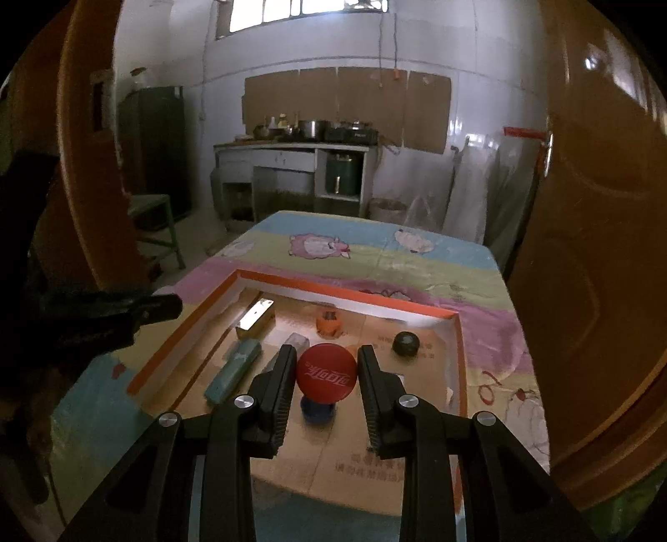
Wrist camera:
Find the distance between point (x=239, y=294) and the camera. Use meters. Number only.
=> 0.35
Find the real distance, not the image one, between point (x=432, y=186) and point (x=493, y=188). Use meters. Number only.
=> 0.58
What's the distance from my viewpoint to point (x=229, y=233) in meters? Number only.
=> 2.05
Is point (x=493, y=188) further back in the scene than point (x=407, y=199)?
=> no
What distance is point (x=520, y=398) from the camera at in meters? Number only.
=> 0.21
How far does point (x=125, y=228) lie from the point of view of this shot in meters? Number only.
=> 0.26
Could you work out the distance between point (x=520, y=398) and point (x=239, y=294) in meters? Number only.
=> 0.39
